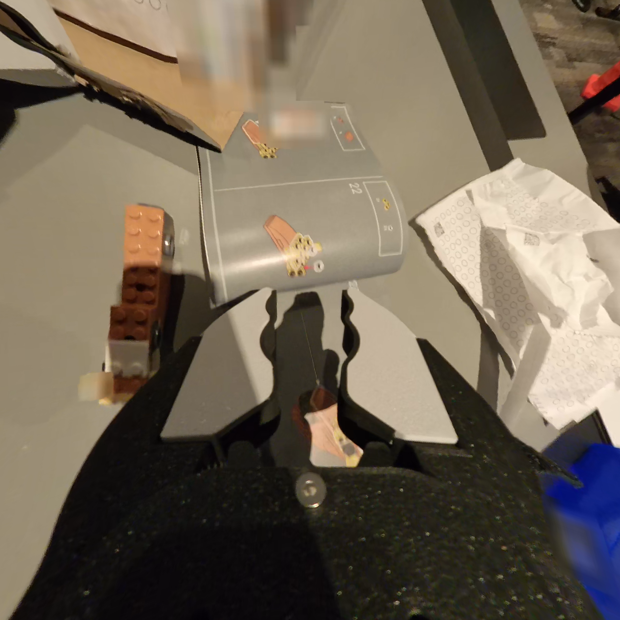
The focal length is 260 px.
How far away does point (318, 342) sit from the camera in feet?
0.592

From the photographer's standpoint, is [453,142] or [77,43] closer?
[77,43]

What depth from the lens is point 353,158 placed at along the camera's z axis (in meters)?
0.191

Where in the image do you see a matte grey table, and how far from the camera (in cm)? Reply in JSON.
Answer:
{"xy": [67, 188], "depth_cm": 15.2}

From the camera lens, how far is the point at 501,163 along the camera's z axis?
28.6 cm

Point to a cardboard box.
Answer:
(140, 84)

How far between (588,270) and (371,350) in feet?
0.783

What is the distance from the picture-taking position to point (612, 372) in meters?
0.225

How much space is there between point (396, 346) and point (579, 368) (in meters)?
0.243

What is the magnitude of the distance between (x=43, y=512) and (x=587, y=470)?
0.388m

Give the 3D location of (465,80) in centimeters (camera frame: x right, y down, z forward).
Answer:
(17.4, -25.8, 29.2)

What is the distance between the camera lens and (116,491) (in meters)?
0.052

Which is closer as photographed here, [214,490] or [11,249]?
[214,490]

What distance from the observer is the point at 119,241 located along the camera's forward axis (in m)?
0.156

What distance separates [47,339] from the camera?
137 millimetres

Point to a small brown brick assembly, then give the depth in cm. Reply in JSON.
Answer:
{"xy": [140, 285], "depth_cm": 13.1}

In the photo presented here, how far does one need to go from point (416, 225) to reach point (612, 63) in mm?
3963

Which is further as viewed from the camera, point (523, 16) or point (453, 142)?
point (523, 16)

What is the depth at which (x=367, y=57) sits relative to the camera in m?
0.249

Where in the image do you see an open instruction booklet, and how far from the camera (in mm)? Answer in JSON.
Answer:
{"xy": [302, 228], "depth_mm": 154}

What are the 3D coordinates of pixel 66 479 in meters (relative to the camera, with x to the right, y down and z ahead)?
(-0.121, 0.084, 0.129)
